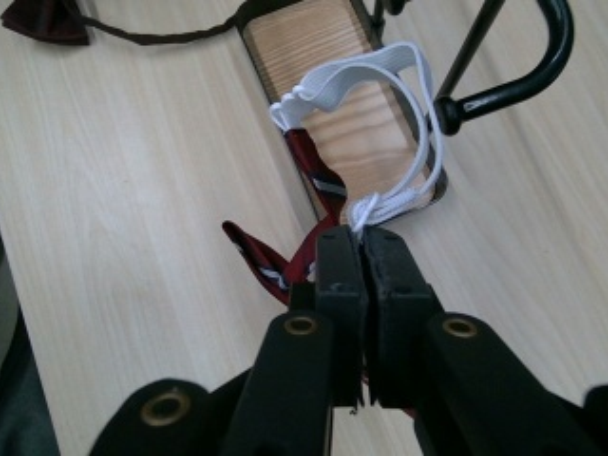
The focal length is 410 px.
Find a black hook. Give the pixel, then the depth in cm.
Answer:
(504, 97), 13.3 cm

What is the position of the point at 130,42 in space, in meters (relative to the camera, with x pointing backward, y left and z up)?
(-0.344, 0.144, 0.154)

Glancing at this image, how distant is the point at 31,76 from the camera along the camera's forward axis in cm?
34.0

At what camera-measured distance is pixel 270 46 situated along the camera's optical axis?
33.5 centimetres

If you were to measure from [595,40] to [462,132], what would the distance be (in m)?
0.15

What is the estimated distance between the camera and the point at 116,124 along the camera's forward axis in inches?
13.12

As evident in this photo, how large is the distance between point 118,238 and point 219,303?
3.64 inches

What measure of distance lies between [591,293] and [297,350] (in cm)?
33.8

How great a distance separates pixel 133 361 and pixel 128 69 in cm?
23.2

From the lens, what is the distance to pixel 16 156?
32.9 cm

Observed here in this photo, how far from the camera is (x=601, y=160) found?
329 millimetres

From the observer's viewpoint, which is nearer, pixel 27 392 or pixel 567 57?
pixel 567 57

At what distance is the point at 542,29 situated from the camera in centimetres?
34.6

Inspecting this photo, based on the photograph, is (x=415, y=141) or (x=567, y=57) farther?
(x=415, y=141)

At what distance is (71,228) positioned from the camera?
0.32m

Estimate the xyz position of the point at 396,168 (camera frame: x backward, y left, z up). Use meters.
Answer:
(-0.318, -0.071, 0.046)

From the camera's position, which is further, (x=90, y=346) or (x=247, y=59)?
(x=247, y=59)

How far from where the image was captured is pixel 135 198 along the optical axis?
0.32m
